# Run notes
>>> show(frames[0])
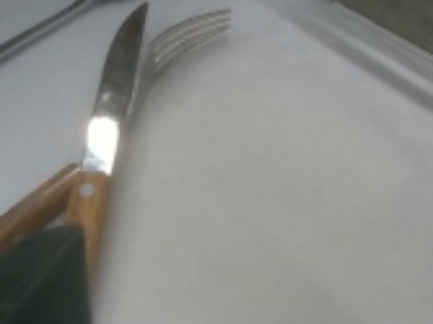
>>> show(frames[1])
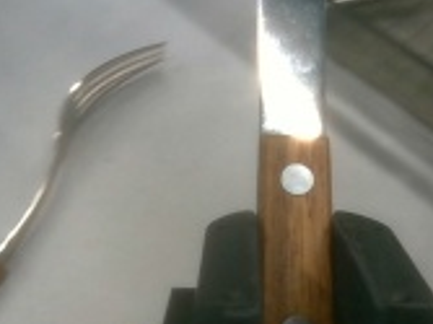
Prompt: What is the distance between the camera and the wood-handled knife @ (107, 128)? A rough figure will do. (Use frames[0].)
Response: 24 cm.

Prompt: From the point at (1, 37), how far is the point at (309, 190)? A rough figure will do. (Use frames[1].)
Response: 22 cm.

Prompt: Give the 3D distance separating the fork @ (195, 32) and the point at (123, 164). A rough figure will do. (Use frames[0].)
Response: 8 cm.

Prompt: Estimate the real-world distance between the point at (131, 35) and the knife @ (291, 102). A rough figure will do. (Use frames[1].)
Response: 18 cm.

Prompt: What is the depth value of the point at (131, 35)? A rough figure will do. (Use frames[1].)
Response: 26 cm.

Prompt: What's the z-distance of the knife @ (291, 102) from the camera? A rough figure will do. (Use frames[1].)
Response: 9 cm.

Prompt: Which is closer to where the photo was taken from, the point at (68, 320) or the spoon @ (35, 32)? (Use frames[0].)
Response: The point at (68, 320).

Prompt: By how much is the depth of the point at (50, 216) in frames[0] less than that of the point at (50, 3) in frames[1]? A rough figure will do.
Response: 5 cm.

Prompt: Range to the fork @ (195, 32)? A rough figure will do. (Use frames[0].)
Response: 28 cm.

